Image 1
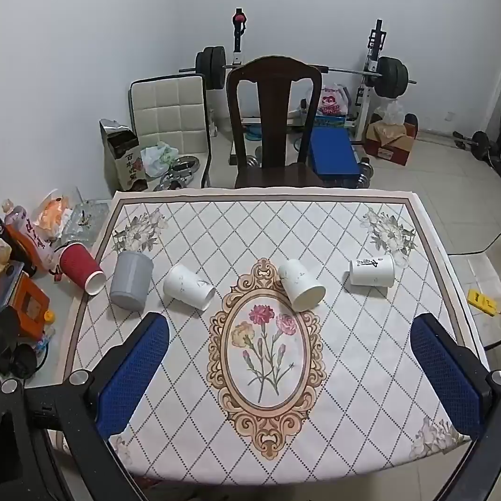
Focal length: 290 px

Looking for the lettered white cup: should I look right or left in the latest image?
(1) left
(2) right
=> 2
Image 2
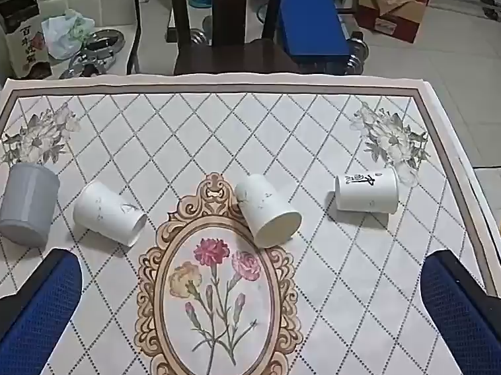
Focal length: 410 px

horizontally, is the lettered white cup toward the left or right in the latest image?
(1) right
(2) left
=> 1
